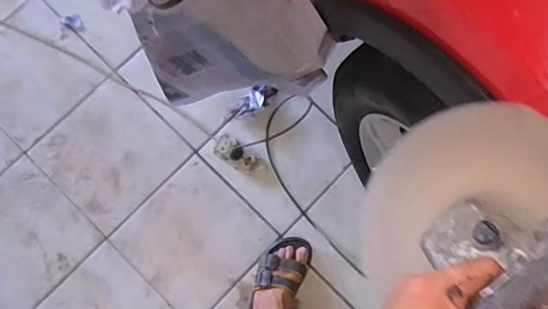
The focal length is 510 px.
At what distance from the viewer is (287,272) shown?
1.184 meters

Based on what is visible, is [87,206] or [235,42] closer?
[235,42]

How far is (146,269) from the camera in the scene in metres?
1.225

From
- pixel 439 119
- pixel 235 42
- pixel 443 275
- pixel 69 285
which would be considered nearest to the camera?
pixel 443 275

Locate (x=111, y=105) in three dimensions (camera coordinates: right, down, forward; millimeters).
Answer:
(-413, -125, 1289)

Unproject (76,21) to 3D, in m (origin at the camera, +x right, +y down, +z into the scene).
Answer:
(-0.516, -0.346, 1.322)

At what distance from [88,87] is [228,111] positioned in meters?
0.365

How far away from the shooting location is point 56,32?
4.324ft

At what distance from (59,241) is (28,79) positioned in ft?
1.391

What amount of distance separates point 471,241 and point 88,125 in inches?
42.91

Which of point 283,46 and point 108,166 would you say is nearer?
point 283,46

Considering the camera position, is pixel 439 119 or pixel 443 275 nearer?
pixel 443 275

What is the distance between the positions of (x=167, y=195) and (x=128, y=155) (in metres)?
0.144

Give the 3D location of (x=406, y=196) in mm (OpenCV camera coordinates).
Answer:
(136, 43, 521)

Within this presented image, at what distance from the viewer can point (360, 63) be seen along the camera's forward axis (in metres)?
0.816

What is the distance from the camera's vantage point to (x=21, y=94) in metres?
1.297

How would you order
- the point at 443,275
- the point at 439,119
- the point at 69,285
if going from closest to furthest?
the point at 443,275
the point at 439,119
the point at 69,285

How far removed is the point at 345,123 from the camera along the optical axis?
1074 millimetres

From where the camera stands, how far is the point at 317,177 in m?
1.258

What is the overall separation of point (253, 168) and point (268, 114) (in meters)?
0.141

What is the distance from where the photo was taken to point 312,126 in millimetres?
1262

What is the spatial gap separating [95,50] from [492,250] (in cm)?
116.7

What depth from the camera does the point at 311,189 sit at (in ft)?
4.123
